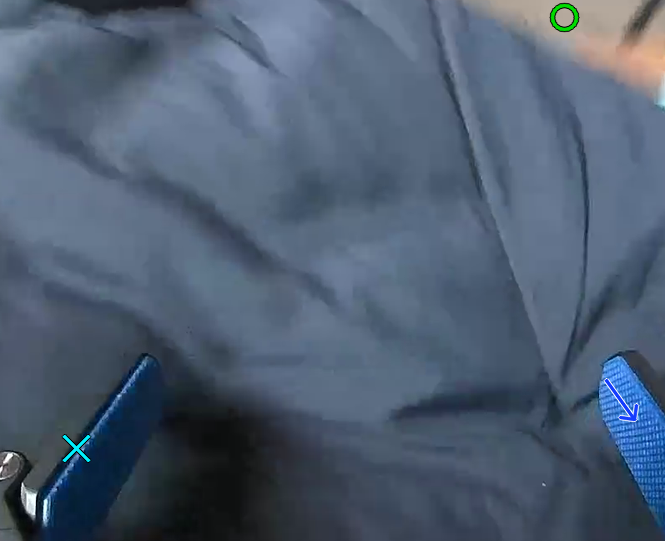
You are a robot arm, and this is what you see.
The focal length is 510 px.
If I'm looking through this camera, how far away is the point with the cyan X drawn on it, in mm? 78 mm
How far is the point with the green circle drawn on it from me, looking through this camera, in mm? 1117 mm
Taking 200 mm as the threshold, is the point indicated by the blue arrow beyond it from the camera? no
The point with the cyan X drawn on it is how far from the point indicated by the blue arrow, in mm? 106 mm
